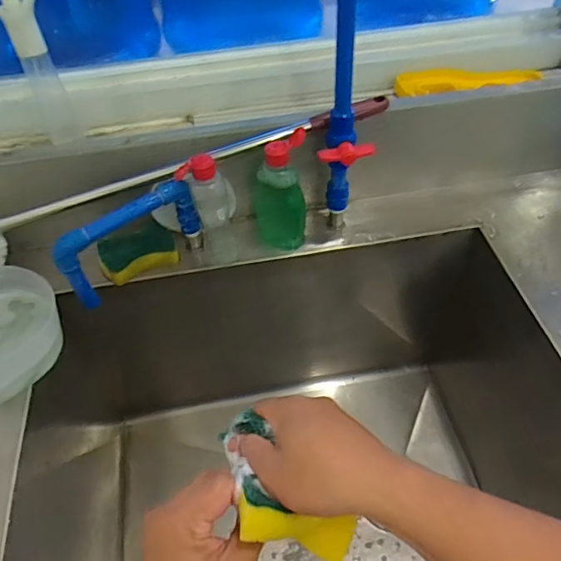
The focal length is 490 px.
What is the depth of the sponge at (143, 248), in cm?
65.7
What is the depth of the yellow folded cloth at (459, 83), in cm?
66.5
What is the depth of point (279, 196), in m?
0.601
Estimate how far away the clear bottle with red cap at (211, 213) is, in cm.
61.2
